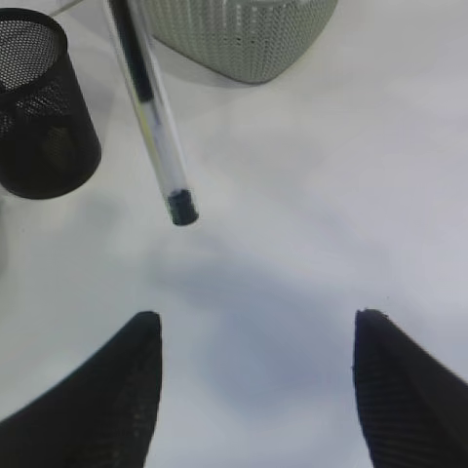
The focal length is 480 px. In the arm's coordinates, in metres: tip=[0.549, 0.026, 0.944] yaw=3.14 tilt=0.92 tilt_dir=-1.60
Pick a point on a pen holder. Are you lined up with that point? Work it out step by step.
Pen holder: at (31, 131)
Going straight down, the gripper lands at: (242, 439)
Error right in the picture: about -0.136 m
Error up in the picture: about 0.169 m
Picture right, in the arm's axes = (cos(yaw), sin(yaw)) = (cos(3.14), sin(3.14)) = (-1.000, 0.002)
Picture up, in the arm's axes = (-sin(yaw), cos(yaw)) = (-0.002, -1.000)
Move = error right * picture right + error up * picture up = -0.136 * (-1.000, 0.002) + 0.169 * (-0.002, -1.000) = (0.136, -0.169) m
Goal = tip + move = (0.549, 0.026) + (0.136, -0.169) = (0.685, -0.143) m
Distance to move = sqrt(0.136^2 + (-0.169)^2) = 0.217 m
Lined up (within 0.02 m)? 0.217 >= 0.02, so no
